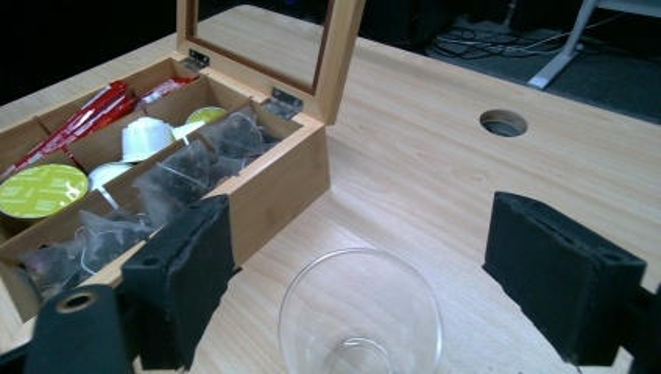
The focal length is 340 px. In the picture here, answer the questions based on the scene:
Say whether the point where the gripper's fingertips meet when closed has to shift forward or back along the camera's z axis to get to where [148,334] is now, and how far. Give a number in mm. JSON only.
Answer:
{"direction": "back", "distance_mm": 47}

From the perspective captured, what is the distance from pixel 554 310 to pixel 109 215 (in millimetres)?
254

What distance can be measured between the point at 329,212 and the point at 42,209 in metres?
0.213

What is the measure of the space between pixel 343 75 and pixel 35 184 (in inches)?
9.53

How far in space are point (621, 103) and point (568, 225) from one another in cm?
181.3

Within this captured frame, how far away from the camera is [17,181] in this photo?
246mm

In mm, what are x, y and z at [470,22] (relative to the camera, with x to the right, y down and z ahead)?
(837, -982, 2013)

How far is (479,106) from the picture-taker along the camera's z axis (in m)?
0.395

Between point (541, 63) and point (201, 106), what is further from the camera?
point (541, 63)

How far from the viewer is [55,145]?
11.77 inches

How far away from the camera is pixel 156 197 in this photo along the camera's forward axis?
9.36 inches

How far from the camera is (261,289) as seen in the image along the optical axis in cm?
25.8

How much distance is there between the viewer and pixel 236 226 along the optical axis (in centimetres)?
24.6

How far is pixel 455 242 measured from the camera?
0.275 m

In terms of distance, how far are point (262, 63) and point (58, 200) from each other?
0.195m

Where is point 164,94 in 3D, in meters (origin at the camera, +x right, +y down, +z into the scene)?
(-0.172, -0.096, 0.351)

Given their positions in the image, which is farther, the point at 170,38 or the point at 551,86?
the point at 551,86

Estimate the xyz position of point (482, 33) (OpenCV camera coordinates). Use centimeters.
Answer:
(86.6, -87.1, 191.3)

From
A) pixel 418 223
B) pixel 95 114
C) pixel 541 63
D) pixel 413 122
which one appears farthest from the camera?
pixel 541 63

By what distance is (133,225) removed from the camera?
8.88 inches

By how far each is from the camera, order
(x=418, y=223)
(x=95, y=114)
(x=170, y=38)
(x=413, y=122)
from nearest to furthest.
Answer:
(x=418, y=223)
(x=95, y=114)
(x=413, y=122)
(x=170, y=38)

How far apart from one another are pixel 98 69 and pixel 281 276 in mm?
476

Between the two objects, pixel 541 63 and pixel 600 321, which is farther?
pixel 541 63

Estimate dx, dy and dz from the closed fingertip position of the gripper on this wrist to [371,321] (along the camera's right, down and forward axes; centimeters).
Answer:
(1.9, 8.3, 11.2)

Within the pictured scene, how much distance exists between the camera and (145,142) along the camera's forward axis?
279 millimetres

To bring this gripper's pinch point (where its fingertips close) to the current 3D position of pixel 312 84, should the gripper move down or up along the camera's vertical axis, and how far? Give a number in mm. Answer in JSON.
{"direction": "up", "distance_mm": 88}

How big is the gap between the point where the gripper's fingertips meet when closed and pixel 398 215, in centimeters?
19.2
